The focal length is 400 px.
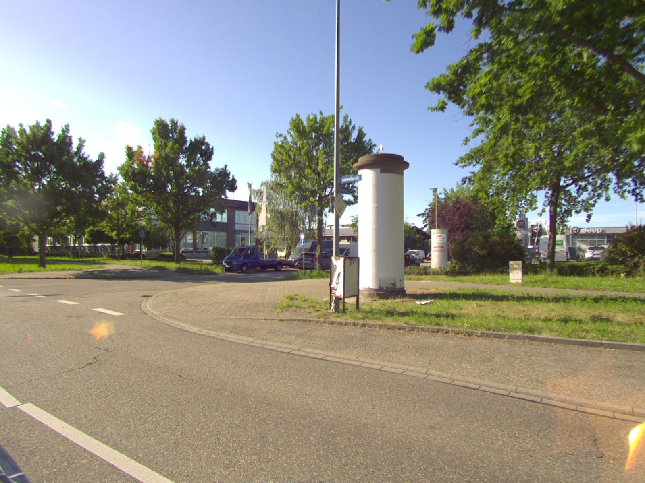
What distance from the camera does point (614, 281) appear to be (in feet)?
50.3

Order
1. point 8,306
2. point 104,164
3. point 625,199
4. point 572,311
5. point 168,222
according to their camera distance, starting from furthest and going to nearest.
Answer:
point 168,222 → point 104,164 → point 625,199 → point 8,306 → point 572,311

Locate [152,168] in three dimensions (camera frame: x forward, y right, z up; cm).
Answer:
(3235, -1402, 584)

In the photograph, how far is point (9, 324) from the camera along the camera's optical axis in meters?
8.37

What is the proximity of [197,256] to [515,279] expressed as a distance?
4752 cm

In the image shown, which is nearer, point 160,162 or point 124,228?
point 160,162

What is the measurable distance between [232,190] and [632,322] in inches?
1182

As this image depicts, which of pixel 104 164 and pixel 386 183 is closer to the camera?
pixel 386 183

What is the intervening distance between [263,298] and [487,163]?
11242 mm

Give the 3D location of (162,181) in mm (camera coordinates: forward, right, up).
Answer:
(31059, -12613, 4580)

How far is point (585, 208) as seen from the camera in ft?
58.7

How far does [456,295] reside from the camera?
11735mm

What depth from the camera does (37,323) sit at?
8586 mm

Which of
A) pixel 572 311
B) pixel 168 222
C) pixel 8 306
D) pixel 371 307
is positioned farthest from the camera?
pixel 168 222

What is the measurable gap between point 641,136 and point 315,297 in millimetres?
8739

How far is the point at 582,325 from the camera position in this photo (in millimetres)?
7571

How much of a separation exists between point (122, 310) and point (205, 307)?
2.24 m

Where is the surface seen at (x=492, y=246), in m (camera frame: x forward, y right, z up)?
(19.44, 7.97, -0.23)

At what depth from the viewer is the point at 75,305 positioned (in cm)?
1171

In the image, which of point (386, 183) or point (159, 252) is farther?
point (159, 252)

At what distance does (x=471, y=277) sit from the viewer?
19648 mm

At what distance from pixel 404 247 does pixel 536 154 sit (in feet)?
22.5

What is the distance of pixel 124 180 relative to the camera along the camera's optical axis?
30.0 metres
